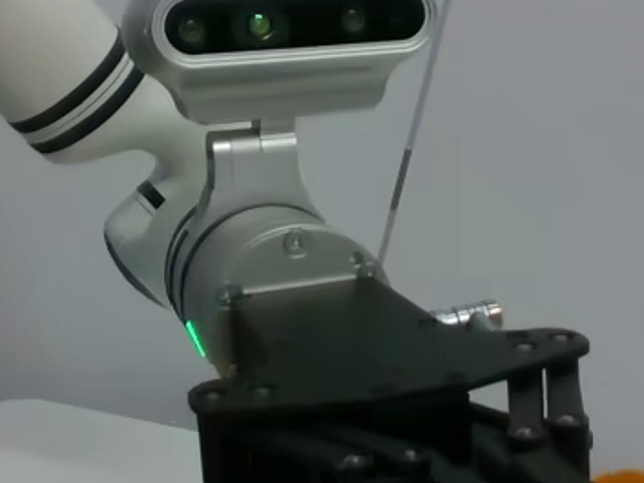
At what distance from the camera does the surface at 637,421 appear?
808 mm.
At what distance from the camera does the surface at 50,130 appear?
406 mm.
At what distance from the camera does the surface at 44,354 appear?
767 mm.
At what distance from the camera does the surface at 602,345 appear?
797 mm.
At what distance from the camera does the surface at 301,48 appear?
307 mm.
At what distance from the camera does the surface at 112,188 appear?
750 mm.
